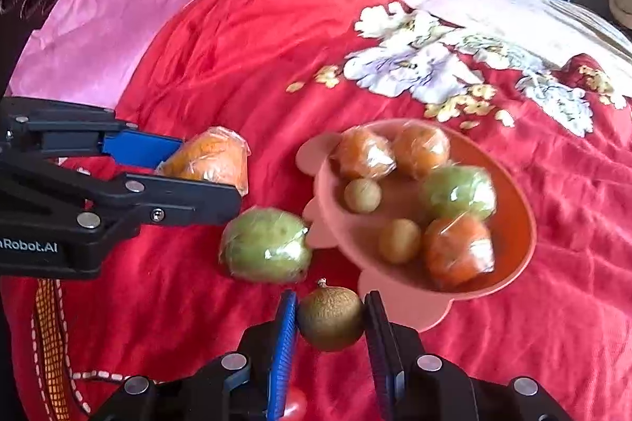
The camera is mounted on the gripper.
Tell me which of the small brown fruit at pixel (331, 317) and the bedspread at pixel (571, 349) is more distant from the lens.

bedspread

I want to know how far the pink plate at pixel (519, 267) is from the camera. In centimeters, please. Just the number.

15.6

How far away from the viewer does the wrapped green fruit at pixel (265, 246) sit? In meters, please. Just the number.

0.172

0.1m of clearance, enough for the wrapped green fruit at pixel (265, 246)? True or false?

true

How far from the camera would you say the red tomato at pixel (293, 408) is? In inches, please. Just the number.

5.1

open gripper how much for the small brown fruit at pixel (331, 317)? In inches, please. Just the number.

1.0

